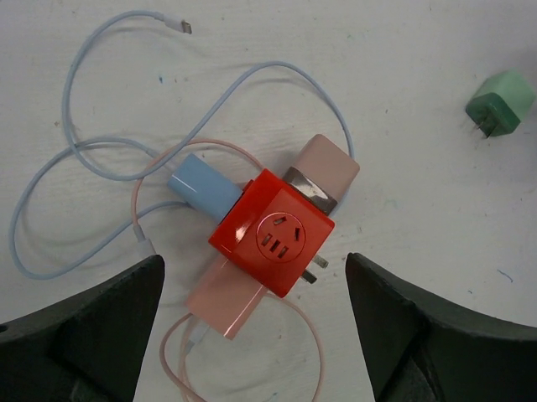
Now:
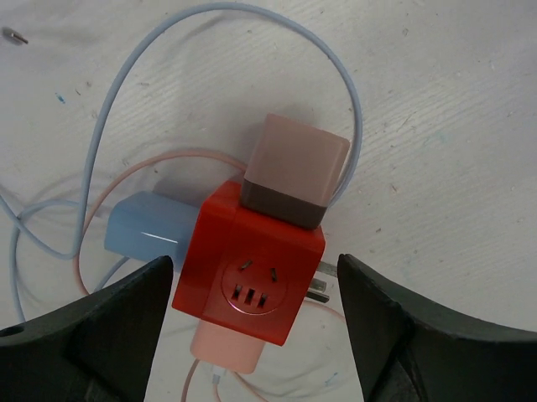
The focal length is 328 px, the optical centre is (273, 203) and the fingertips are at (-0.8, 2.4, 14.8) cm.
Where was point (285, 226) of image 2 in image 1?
[310, 205]
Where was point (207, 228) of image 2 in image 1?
[261, 187]
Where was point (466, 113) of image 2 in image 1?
[411, 194]
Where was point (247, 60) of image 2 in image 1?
[296, 110]
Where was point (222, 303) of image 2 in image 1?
[253, 245]
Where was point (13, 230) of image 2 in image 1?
[64, 150]
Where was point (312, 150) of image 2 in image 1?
[339, 163]
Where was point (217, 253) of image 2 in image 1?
[263, 206]
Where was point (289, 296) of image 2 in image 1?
[302, 255]
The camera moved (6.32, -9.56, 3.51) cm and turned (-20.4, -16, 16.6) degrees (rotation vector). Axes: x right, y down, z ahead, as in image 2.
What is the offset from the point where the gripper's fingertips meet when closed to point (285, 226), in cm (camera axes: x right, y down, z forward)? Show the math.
In image 1: (310, 205)
Lens distortion: small
Corrected for the turn = (310, 205) rotated by (20.4, 16, -16.6) degrees = (395, 52)
Shift in y = 52 - 226 = -174 px
Pixels from centre = 52 - 203 = -151 px
Depth = (focal length * move down - pixels from centre * move ahead) / shift = (328 * (-9.56) - (-151) * 3.51) / (-174) = (-3135.68 - (-530.01)) / (-174) = -2605.67 / (-174) = 15.0 cm
Right of the camera = (x - centre x) * depth / focal length = (285 - 273) * 15.0 / 328 = 0.5 cm
Down from the camera = (y - centre y) * depth / focal length = (226 - 203) * 15.0 / 328 = 1.1 cm
Offset = (right, down, depth) - fingertips = (0.5, 1.1, 15.0) - (-0.8, 2.4, 14.8) = (1.3, -1.3, 0.2) cm
Between the fingers? maybe
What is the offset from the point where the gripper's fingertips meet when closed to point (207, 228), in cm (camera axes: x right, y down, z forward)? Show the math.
In image 1: (261, 187)
Lens distortion: small
Corrected for the turn = (261, 187) rotated by (20.4, 16, -16.6) degrees = (334, 52)
Shift in y = 52 - 228 = -176 px
Pixels from centre = 52 - 203 = -151 px
Depth = (focal length * move down - pixels from centre * move ahead) / shift = (328 * (-9.56) - (-151) * 3.51) / (-176) = (-3135.68 - (-530.01)) / (-176) = -2605.67 / (-176) = 14.8 cm
Right of the camera = (x - centre x) * depth / focal length = (207 - 273) * 14.8 / 328 = -3.0 cm
Down from the camera = (y - centre y) * depth / focal length = (228 - 203) * 14.8 / 328 = 1.1 cm
Offset = (right, down, depth) - fingertips = (-3.0, 1.1, 14.8) - (-0.8, 2.4, 14.8) = (-2.2, -1.3, 0.0) cm
Between the fingers? maybe
